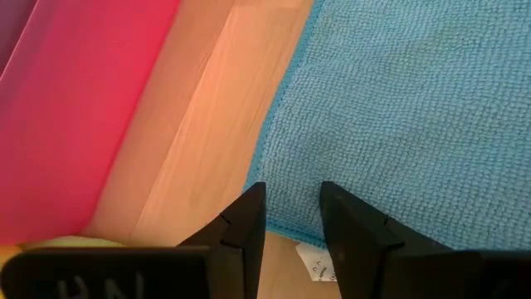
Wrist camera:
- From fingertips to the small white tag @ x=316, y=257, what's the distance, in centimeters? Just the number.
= 2.5
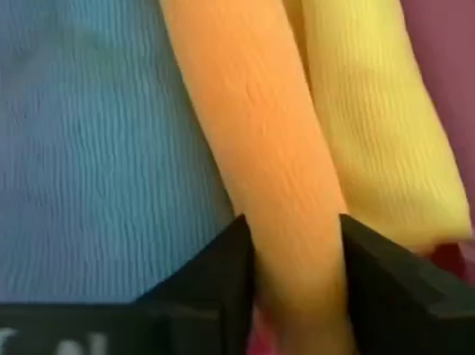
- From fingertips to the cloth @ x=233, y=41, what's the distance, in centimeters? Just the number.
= 5.8
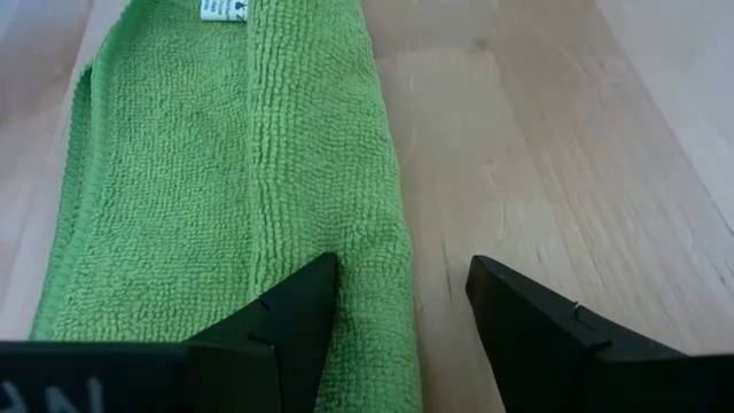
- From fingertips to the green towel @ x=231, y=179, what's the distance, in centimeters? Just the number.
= 6.6
